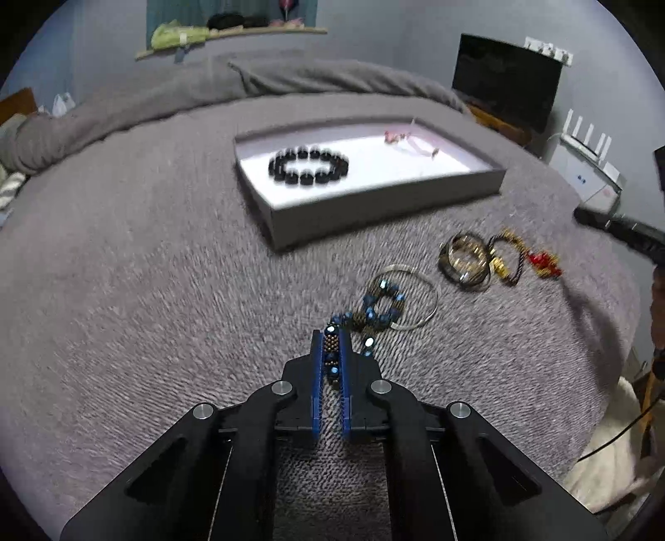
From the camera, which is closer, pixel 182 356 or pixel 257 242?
pixel 182 356

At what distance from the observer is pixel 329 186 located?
0.808 ft

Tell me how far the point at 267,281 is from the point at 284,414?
4.20 inches

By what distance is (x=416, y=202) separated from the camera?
210 mm

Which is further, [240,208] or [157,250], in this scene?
[240,208]

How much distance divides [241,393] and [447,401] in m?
0.111

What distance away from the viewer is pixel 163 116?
0.495 m

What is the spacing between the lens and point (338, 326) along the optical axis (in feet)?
0.452

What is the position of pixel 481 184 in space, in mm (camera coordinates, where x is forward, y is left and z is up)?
(240, -167, 102)

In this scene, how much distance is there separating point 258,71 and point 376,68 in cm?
37.2

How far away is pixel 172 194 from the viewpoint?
240 millimetres

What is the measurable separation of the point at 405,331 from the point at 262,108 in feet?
1.835

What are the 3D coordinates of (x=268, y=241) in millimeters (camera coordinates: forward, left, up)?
(190, 49, 25)

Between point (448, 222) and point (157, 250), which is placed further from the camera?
point (448, 222)

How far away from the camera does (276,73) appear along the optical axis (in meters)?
0.549

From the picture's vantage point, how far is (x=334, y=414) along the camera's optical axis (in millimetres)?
112

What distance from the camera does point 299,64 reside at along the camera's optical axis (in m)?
0.565
